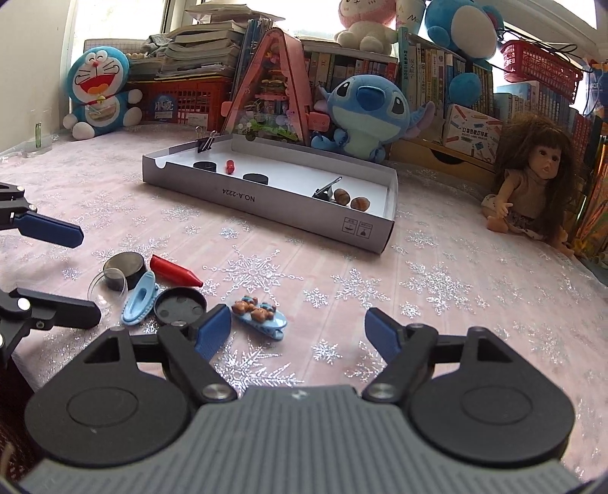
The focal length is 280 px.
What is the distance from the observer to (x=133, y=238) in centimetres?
21.6

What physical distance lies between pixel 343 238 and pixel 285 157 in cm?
26.3

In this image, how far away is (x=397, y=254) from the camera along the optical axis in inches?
10.36

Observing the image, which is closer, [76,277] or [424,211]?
[76,277]

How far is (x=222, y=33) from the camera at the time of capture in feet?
1.565

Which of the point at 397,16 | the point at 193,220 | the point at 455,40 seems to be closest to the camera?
the point at 193,220

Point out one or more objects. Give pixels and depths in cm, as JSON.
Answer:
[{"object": "doll", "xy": [532, 186], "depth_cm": 37.0}, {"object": "blue bear hair clip", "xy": [259, 316], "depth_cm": 15.2}]

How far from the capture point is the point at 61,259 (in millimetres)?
169

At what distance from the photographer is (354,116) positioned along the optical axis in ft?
1.404

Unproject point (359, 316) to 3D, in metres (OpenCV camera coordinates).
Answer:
(0.040, 0.050, 0.186)

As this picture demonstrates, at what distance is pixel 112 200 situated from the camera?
0.868ft

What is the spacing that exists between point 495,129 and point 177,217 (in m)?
0.584

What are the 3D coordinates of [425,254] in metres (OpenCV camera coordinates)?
(0.128, 0.012, 0.272)

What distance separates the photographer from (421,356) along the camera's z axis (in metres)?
0.072

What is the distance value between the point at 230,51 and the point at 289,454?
2.171ft

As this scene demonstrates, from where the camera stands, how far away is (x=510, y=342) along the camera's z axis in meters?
0.173

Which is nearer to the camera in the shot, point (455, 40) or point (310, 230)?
point (310, 230)

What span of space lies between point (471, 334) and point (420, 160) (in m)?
0.508
